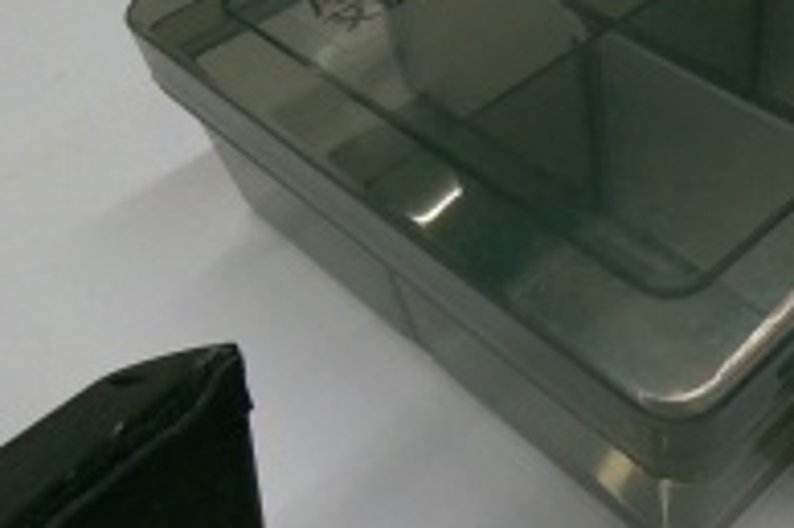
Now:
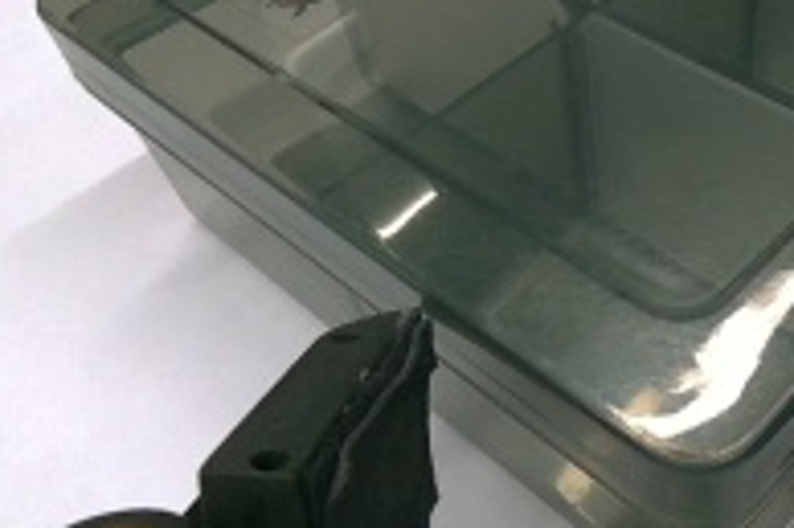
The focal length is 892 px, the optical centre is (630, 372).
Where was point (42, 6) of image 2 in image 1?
[130, 16]
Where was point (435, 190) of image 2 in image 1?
[464, 184]
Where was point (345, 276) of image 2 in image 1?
[387, 256]
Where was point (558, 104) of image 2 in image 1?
[575, 110]
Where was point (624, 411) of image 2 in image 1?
[619, 371]
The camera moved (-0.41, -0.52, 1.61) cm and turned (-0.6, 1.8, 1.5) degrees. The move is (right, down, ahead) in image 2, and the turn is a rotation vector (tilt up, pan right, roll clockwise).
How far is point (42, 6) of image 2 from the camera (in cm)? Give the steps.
Same point in image 1: (130, 16)
Lens distortion: small
With the camera's turn undone = (130, 16) rotated by (0.6, -1.8, -1.5) degrees = (81, 12)
Parallax in x = 81 - 42 = 39 px
Pixels from centre = 81 - 630 = -549 px
Depth = (focal length * move right - pixels from centre * move ahead) / parallax = (892 * (-0.41) - (-549) * 1.61) / 39 = (-365.72 - (-883.89)) / 39 = 518.17 / 39 = 13.3 cm
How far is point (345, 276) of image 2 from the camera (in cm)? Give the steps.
Same point in image 1: (387, 256)
Lens distortion: small
With the camera's turn undone = (387, 256) rotated by (0.6, -1.8, -1.5) degrees = (353, 252)
Parallax in y = 252 - 276 = -24 px
Pixels from centre = 252 - 372 = -120 px
Depth = (focal length * move down - pixels from centre * move ahead) / parallax = (892 * (-0.52) - (-120) * 1.61) / (-24) = (-463.84 - (-193.2)) / (-24) = -270.64 / (-24) = 11.3 cm
